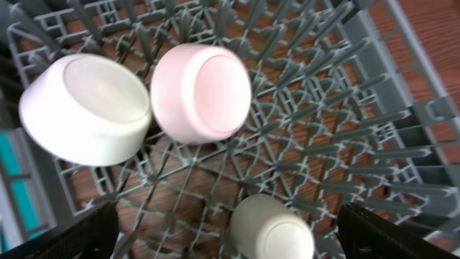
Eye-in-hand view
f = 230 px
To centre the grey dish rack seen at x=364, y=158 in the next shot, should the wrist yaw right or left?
Right.
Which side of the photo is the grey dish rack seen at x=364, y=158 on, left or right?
Right.
